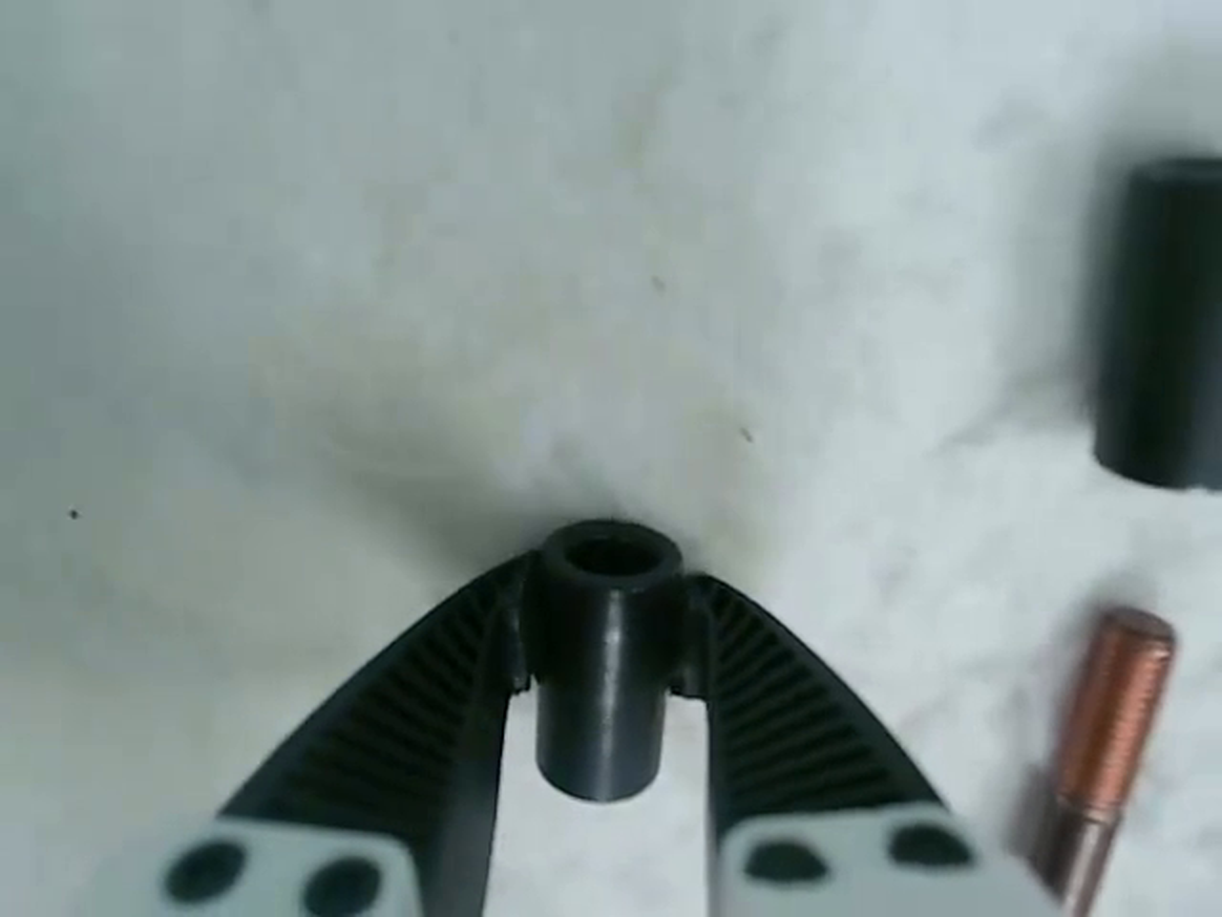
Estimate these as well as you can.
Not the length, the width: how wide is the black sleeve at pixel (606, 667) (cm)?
2.3 cm.
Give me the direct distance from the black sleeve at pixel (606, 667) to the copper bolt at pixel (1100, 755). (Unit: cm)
7.0 cm.
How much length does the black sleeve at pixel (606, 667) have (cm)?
4.1 cm.
